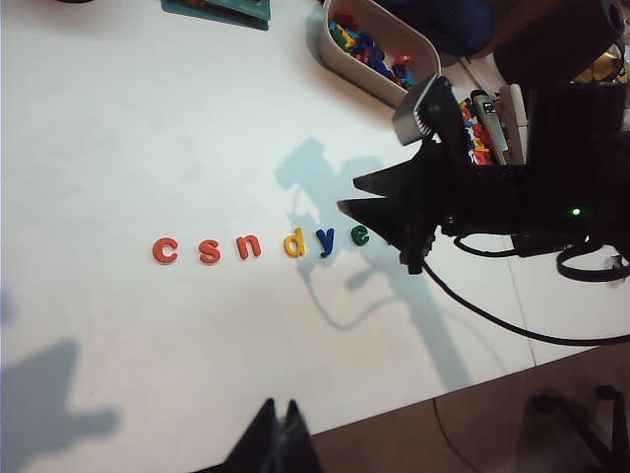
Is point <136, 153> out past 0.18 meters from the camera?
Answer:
Yes
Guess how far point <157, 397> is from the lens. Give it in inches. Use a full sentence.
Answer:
Point <157, 397> appears at a camera distance of 15.6 inches.
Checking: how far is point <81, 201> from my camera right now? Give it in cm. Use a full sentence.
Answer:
From where the picture was taken, point <81, 201> is about 40.9 centimeters away.
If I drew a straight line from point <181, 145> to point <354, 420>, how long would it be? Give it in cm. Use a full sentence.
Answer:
Point <354, 420> lies at a distance from point <181, 145> of about 34.6 centimeters.
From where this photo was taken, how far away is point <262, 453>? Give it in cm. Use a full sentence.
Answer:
The distance from the camera to point <262, 453> is 8.2 centimeters.
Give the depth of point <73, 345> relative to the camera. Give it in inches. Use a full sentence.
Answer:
Relative to the camera, point <73, 345> sits at a depth of 14.8 inches.
